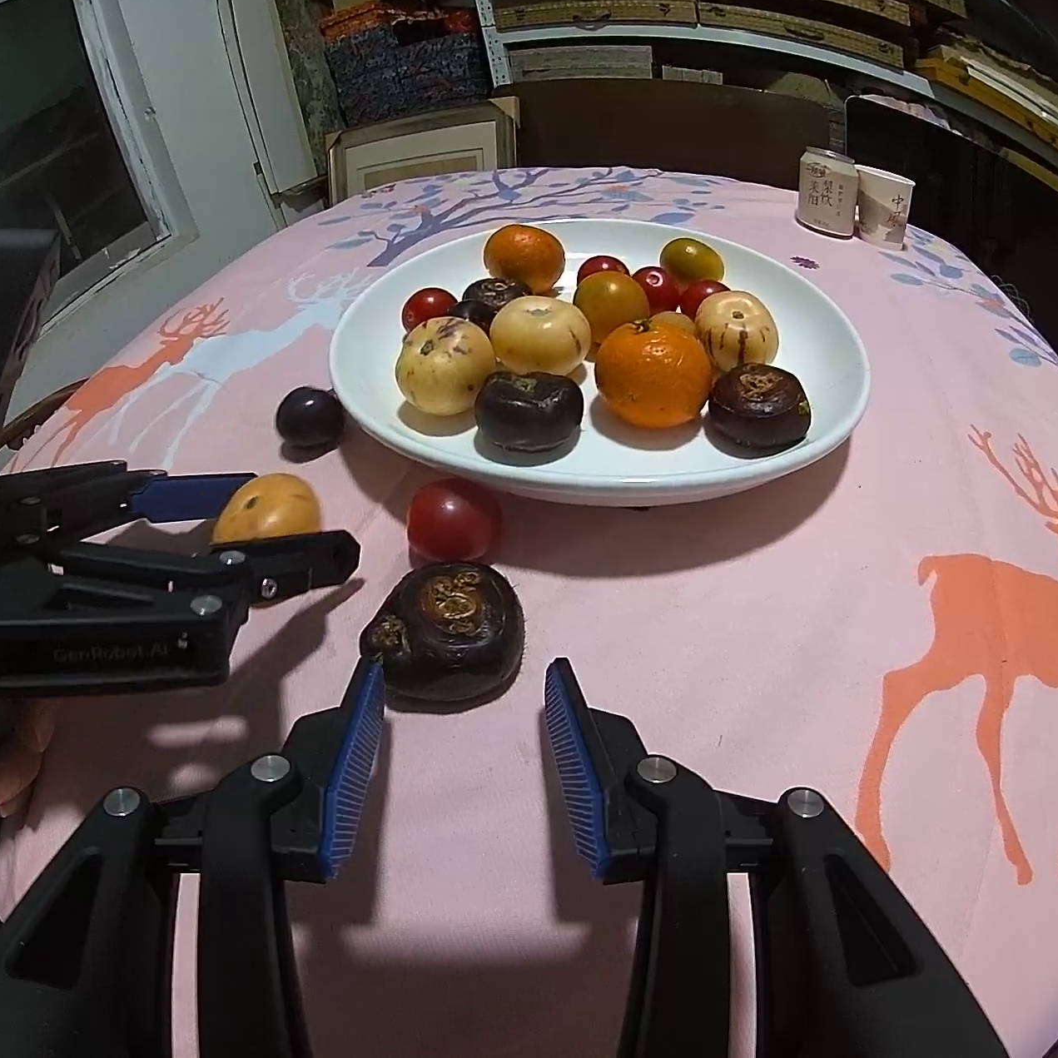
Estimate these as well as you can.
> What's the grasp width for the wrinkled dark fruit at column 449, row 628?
4.5 cm
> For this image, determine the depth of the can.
31.7 cm
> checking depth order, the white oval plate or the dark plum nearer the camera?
the white oval plate
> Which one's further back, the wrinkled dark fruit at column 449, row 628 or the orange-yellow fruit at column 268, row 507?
the orange-yellow fruit
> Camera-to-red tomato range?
16.1 cm
